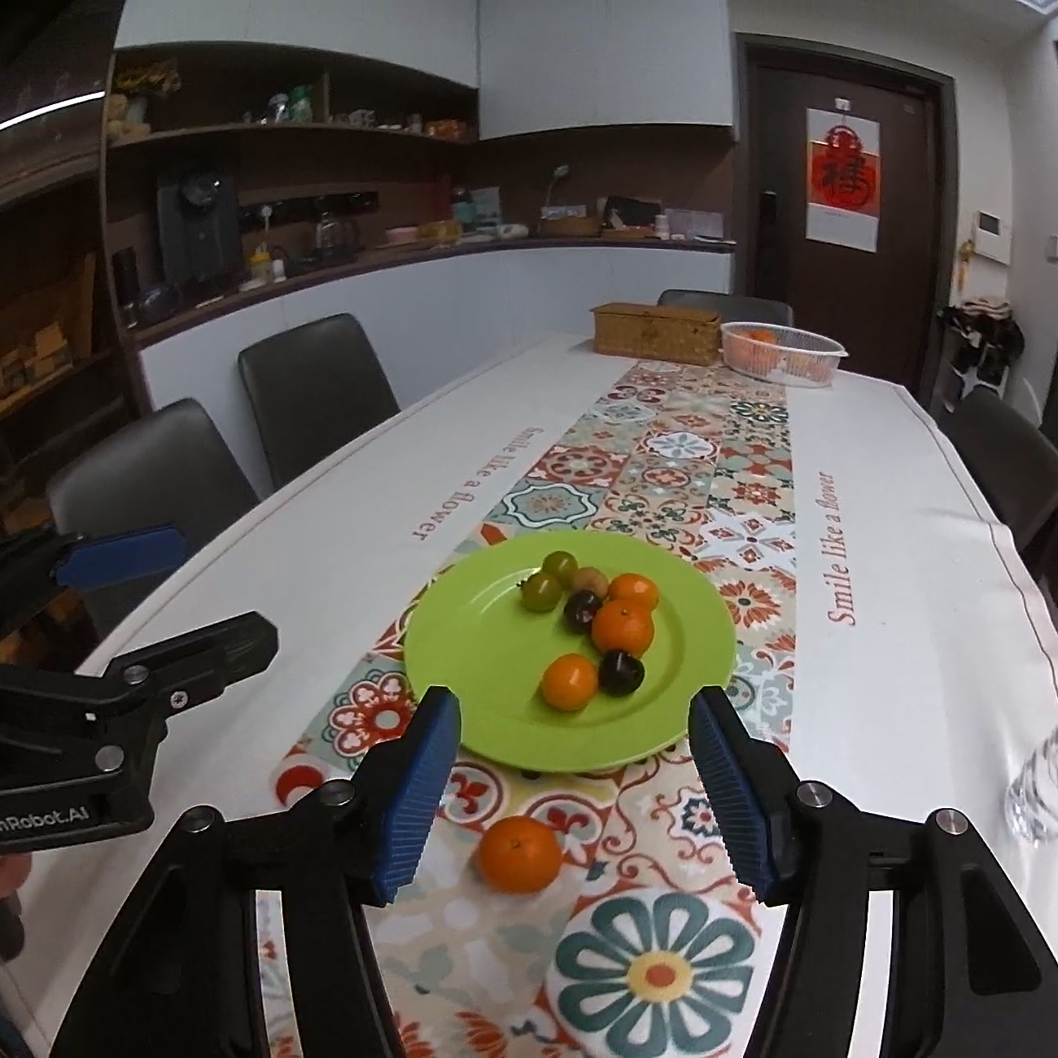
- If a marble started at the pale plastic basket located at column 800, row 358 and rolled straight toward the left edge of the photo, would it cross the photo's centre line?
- Yes.
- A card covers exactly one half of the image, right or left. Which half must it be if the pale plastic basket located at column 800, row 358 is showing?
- Left.
